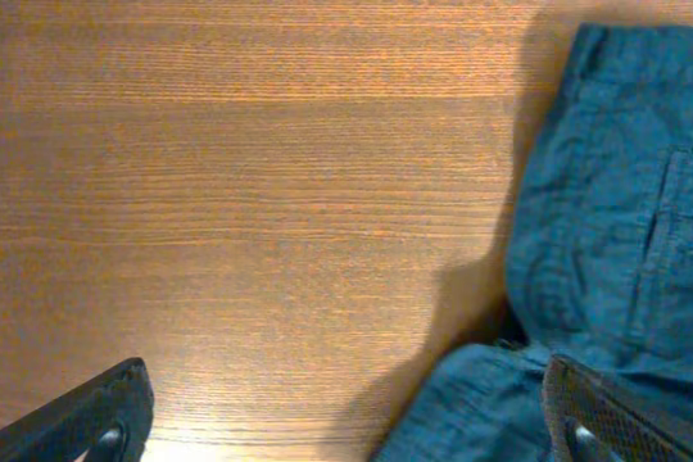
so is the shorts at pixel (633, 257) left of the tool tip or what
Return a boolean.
False
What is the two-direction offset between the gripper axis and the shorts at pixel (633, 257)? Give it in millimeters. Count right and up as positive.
(209, -79)
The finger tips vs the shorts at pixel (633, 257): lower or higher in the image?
Lower
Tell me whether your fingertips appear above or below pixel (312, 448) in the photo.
Above
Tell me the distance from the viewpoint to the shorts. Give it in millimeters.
305
